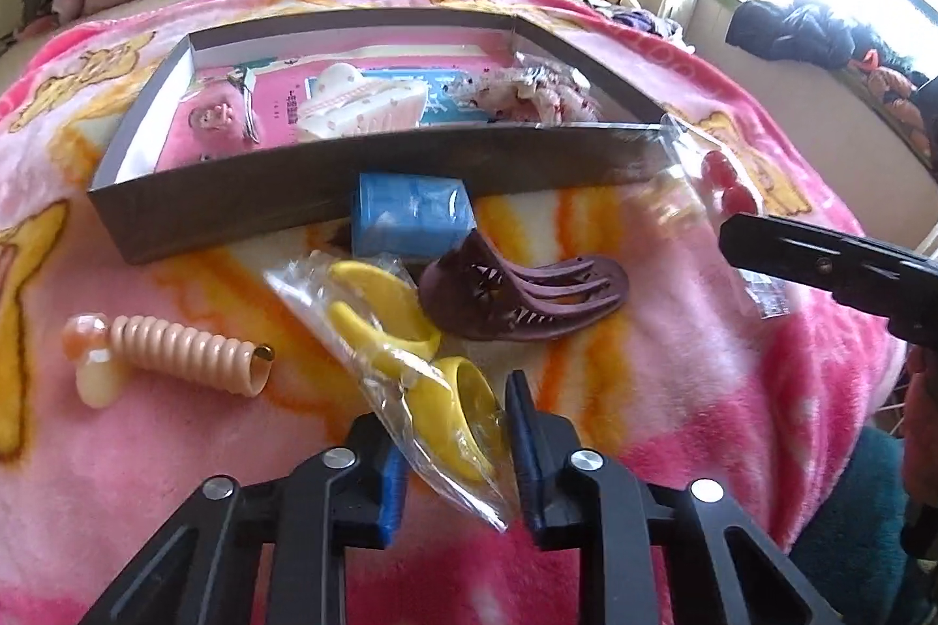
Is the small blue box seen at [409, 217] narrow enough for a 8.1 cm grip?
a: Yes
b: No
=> a
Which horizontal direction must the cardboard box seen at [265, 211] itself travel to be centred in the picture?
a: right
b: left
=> a
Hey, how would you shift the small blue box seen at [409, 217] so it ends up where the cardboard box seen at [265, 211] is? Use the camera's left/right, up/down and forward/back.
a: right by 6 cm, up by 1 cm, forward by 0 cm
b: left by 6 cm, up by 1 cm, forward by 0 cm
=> b
